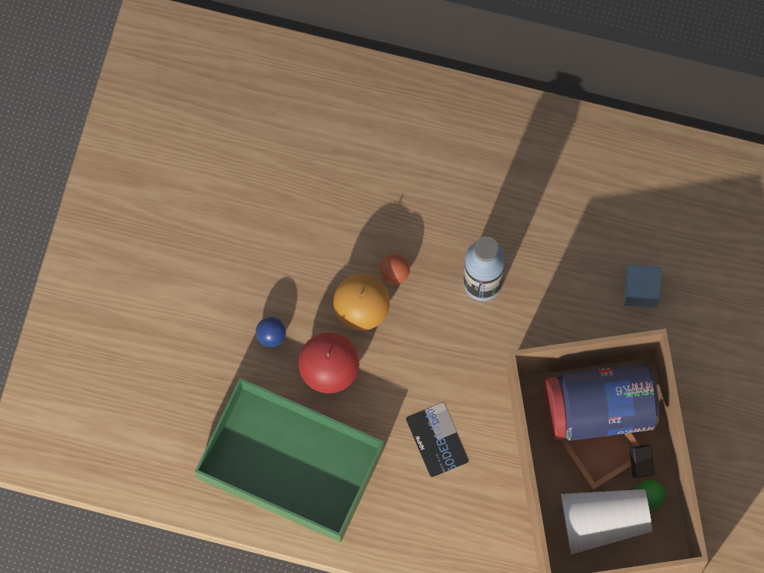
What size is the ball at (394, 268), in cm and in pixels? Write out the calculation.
Physical span ≈ 3.9 cm
Opposite edges: (384, 279), (405, 258)
Apparent span = √((405 - 384)² + (279 - 258)²) = 30 px
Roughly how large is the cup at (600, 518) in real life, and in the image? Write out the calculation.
Physical span ≈ 10.5 cm
Opposite edges: (566, 524), (648, 510)
Apparent span = √((648 - 566)² + (524 - 510)²) = 83 px
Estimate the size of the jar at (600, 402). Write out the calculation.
Physical span ≈ 14.5 cm
Opposite edges: (544, 409), (658, 395)
Apparent span = √((658 - 544)² + (409 - 395)²) = 115 px
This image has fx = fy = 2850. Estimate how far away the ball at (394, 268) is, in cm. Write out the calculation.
Distance = focal length × physical span / apparent span = 2850 × 3.9 / 30 = 370.5 cm
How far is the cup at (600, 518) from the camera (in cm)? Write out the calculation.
Distance = focal length × physical span / apparent span = 2850 × 10.5 / 83 = 360.5 cm
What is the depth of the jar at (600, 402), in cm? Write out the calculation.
Distance = focal length × physical span / apparent span = 2850 × 14.5 / 115 = 359.3 cm
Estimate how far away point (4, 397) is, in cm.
370.4
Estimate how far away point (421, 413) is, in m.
3.693
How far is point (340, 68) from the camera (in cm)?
382.6
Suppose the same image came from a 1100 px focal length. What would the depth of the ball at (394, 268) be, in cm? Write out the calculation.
Distance = focal length × physical span / apparent span = 1100 × 3.9 / 30 = 143.0 cm
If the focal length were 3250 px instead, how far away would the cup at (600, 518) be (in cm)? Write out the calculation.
Distance = focal length × physical span / apparent span = 3250 × 10.5 / 83 = 411.1 cm
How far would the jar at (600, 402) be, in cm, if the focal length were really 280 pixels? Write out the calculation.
Distance = focal length × physical span / apparent span = 280 × 14.5 / 115 = 35.3 cm
